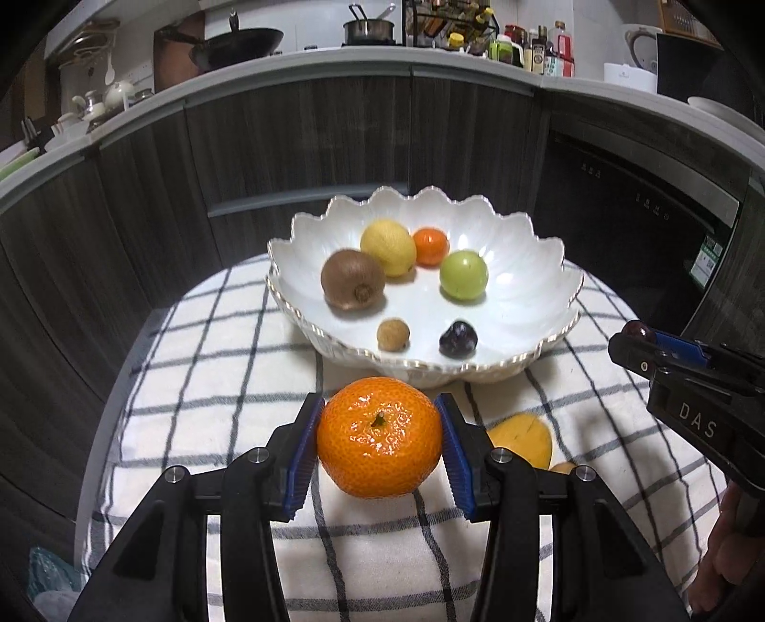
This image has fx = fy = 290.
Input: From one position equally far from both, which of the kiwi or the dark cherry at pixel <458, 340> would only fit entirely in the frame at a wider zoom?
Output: the kiwi
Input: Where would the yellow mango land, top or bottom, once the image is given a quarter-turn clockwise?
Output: bottom
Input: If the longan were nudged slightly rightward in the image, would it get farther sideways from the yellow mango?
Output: no
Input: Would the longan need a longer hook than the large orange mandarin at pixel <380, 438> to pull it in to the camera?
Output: yes
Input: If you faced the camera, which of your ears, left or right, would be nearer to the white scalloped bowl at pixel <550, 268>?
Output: left
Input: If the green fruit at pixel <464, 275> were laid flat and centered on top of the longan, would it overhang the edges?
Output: yes
